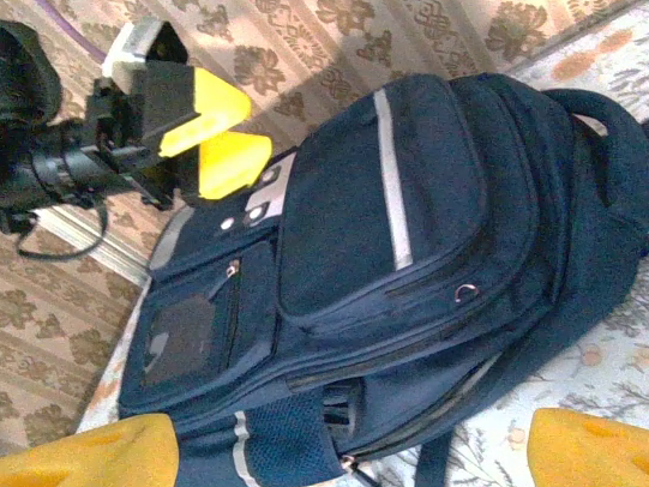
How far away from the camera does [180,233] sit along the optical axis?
1.658ft

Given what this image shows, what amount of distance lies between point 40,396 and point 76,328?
0.126m

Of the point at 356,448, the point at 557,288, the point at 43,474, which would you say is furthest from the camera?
the point at 356,448

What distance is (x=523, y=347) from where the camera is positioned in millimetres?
270

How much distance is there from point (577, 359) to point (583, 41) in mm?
348

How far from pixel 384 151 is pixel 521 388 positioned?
0.189m

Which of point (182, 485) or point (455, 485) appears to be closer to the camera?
point (455, 485)

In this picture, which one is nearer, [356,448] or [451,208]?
[451,208]

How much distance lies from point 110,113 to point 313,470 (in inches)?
10.41

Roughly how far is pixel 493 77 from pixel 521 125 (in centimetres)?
6.7

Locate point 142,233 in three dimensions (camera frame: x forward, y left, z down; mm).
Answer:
(898, 343, -19)

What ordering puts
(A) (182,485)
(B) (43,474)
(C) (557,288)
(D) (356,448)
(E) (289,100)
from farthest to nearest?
1. (E) (289,100)
2. (A) (182,485)
3. (D) (356,448)
4. (C) (557,288)
5. (B) (43,474)

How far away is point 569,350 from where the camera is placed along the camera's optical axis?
0.292 meters

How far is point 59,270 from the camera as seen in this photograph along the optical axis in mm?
848

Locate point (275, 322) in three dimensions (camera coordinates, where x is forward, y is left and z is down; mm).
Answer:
(335, 35, 56)

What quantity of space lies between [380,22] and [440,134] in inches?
11.10

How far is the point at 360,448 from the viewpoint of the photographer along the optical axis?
301 millimetres

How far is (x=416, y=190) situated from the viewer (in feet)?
0.980

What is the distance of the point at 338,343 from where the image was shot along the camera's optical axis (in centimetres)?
30.0

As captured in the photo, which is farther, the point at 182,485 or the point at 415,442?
the point at 182,485

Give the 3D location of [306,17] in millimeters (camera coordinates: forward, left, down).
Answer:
(548, 20, -262)

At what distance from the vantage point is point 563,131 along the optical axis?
1.009ft

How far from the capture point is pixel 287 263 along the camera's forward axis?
1.149 ft
